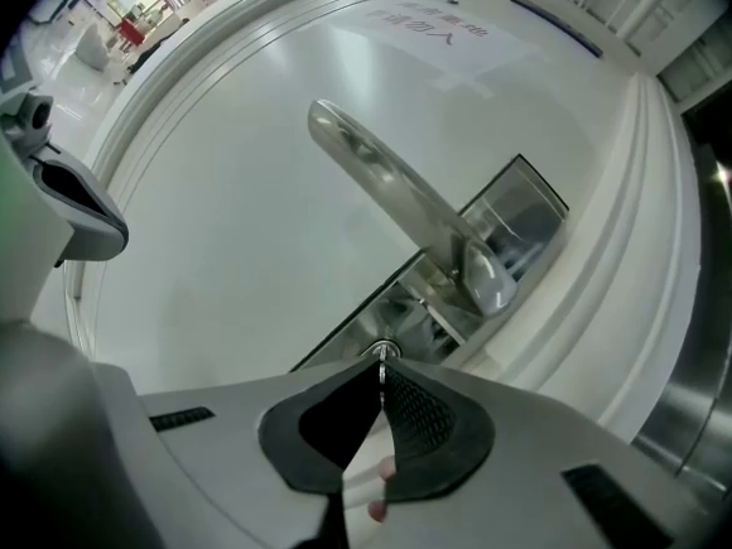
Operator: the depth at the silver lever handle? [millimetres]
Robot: ~72mm
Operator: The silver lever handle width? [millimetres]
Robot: ~20mm
